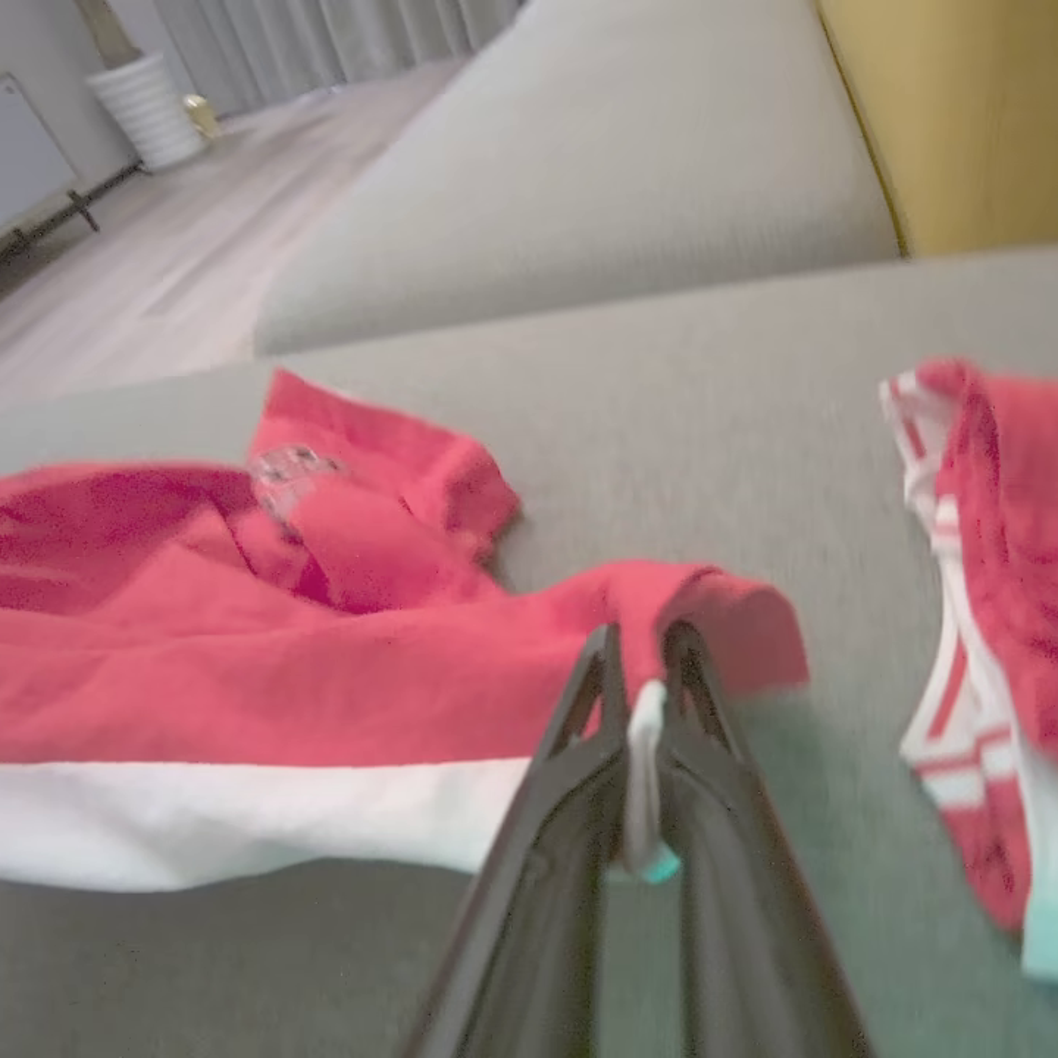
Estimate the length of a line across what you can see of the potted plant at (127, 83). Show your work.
True size ~ 28.5 cm
Endpoints: (102, 101), (162, 59)
Size in the image = sqrt((162 - 102)**2 + (101 - 59)**2) = 73 px
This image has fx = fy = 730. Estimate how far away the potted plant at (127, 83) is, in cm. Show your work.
Depth = focal length * true size / size in the image = 730 * 28.5 / 73 = 285.0 cm
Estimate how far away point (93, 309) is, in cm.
185.9
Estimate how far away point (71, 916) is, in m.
0.21
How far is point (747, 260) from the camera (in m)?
0.53
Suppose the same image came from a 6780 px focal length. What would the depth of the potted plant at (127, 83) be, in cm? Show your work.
Depth = focal length * true size / size in the image = 6780 * 28.5 / 73 = 2647.0 cm
